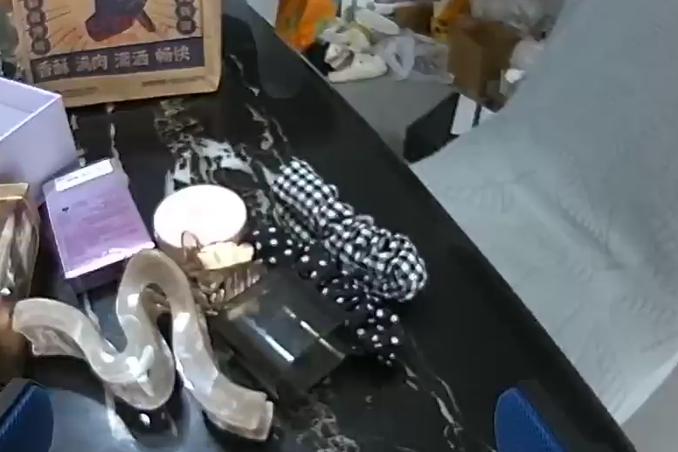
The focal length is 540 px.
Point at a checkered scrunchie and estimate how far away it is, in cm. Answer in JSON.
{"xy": [384, 260], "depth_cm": 24.8}
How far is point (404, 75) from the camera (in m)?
1.906
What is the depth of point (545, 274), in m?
0.621
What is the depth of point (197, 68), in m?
0.407
